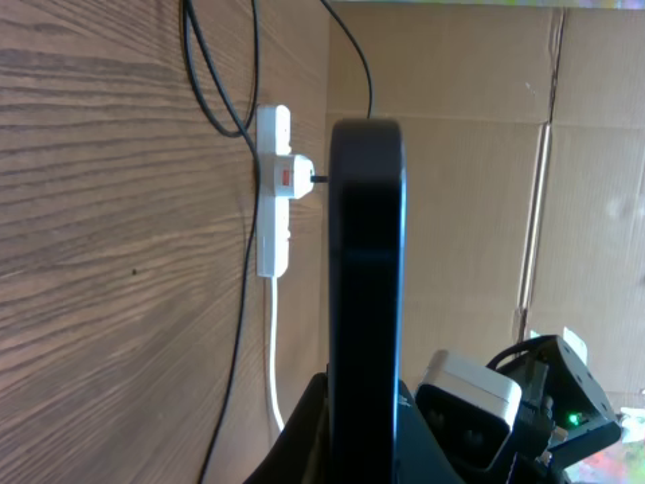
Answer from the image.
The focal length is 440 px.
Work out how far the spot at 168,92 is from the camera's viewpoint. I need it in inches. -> roughly 13.1 inches
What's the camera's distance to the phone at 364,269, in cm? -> roughly 5.9 centimetres
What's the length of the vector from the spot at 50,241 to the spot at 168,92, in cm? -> roughly 14.9 centimetres
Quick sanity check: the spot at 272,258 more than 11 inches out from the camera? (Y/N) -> Y
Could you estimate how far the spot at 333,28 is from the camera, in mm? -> roughly 875 millimetres
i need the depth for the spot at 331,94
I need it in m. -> roughly 0.898 metres
